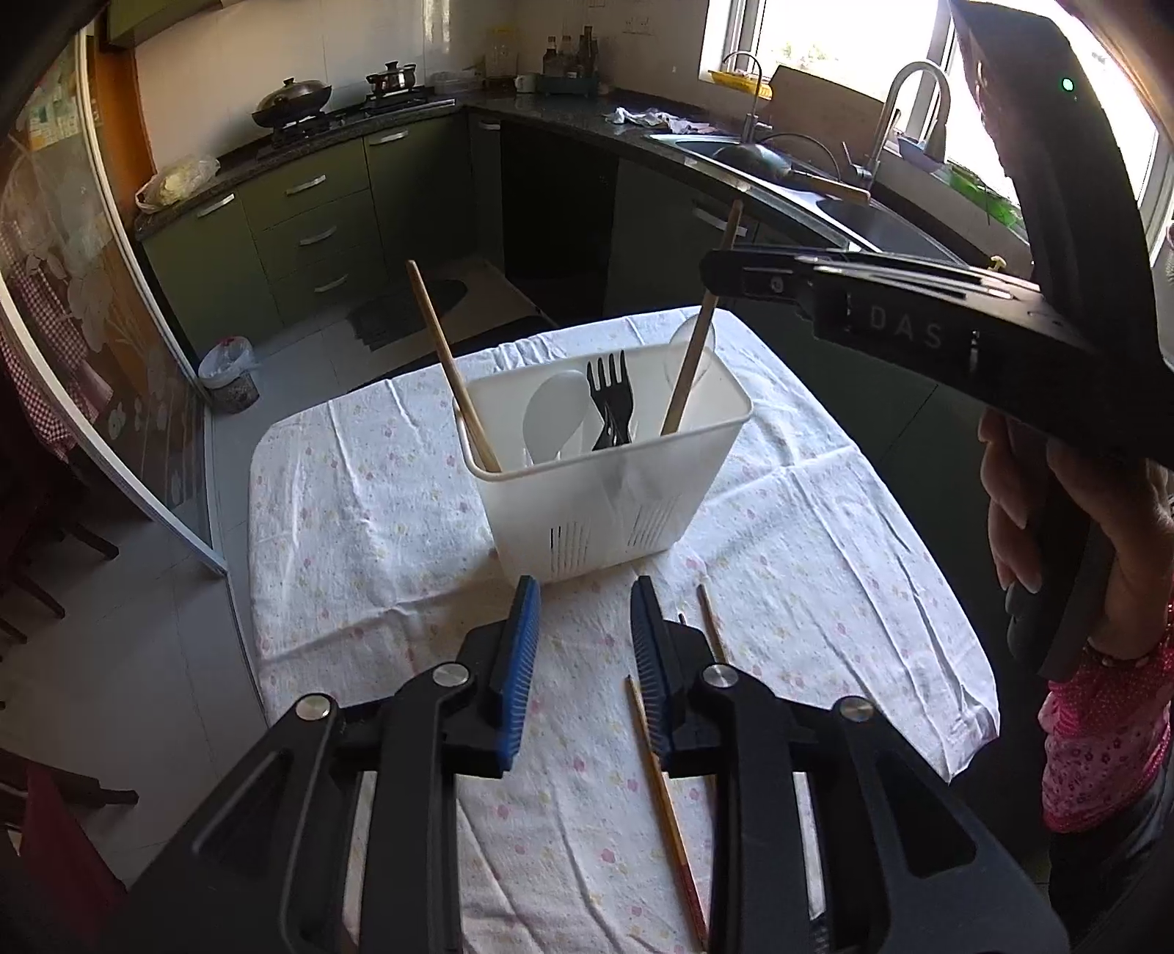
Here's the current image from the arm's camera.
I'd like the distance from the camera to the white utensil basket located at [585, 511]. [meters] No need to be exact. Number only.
0.24
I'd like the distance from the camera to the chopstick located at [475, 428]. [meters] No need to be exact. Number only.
0.21
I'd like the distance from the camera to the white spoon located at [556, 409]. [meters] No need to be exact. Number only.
0.24
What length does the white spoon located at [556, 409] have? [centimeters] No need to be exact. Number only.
5
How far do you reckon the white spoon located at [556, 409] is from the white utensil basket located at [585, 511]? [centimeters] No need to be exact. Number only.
6
